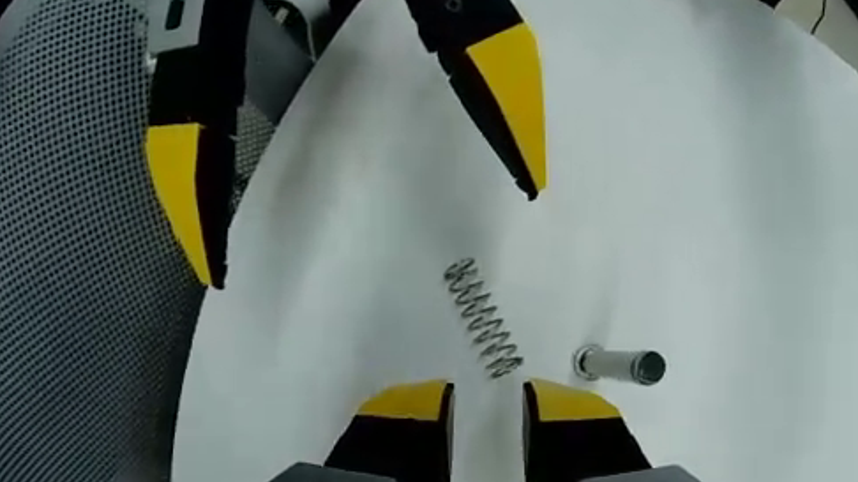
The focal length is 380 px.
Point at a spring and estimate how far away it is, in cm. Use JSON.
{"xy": [463, 276], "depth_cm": 16.9}
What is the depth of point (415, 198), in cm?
18.1
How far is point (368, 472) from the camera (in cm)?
6.2
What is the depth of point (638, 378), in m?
0.103
